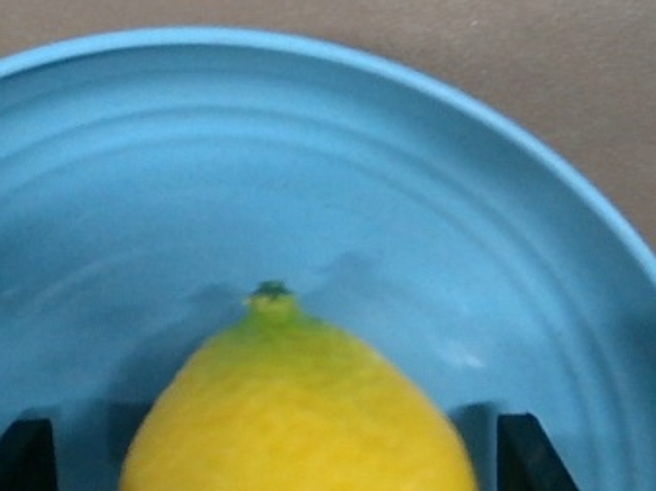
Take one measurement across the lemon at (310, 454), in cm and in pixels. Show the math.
True size ≈ 5.3 cm
Opposite edges: (129, 454), (466, 454)
Size in the image = 466 - 129 = 337 px
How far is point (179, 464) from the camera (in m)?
0.110
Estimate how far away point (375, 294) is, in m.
0.148
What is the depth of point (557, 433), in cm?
14.9
